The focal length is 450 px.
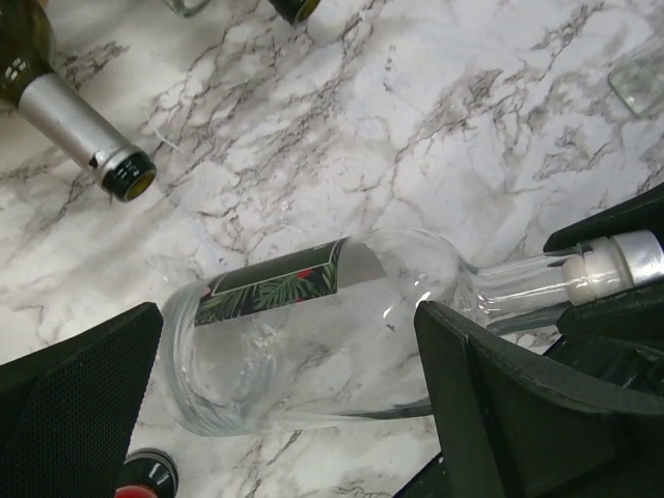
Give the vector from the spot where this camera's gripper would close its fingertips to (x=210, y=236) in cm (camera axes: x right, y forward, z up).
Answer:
(-7.2, 16.6, 3.0)

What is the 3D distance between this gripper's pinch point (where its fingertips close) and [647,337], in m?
0.140

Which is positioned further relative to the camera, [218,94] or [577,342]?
[577,342]

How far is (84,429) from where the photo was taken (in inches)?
3.71

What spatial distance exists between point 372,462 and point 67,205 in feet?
0.907

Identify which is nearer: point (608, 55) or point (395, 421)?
point (395, 421)

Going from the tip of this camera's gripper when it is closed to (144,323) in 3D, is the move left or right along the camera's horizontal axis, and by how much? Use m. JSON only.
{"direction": "left", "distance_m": 0.041}

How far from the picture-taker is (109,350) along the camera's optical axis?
0.107 meters

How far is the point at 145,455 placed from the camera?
0.270 meters

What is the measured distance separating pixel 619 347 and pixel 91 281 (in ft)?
1.359

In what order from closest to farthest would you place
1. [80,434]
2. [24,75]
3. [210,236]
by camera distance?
[80,434] < [24,75] < [210,236]

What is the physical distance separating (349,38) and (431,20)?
0.258 ft

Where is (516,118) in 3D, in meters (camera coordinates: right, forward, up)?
(0.158, 0.396, 0.112)

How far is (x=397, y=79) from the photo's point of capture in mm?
372

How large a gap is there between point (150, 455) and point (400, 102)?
31.6 cm

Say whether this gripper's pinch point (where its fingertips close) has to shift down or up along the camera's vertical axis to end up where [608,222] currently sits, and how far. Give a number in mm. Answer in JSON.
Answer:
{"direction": "up", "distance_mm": 31}

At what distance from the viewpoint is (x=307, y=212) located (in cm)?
33.5

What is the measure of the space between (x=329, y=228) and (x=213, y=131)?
112mm

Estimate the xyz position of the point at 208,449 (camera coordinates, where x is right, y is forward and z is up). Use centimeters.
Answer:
(-8.3, 29.3, -13.4)

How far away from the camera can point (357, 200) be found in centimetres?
34.7

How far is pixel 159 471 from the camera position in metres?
0.262

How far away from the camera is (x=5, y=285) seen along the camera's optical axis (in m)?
0.276

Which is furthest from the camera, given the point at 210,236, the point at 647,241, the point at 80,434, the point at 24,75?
the point at 210,236

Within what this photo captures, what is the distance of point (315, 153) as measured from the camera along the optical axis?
344 millimetres

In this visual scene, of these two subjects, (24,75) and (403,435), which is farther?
(403,435)

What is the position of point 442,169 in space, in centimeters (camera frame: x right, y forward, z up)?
(8.9, 37.0, 6.4)

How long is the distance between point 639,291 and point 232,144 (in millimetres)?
262
